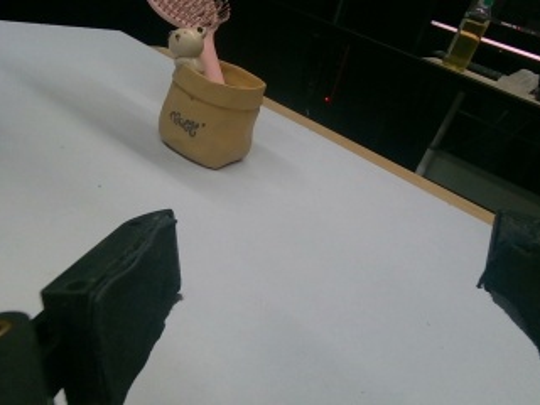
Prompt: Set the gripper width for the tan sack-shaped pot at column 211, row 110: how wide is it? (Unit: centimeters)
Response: 7.7 centimeters

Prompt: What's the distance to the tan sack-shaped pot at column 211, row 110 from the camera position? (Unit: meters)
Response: 0.298 meters

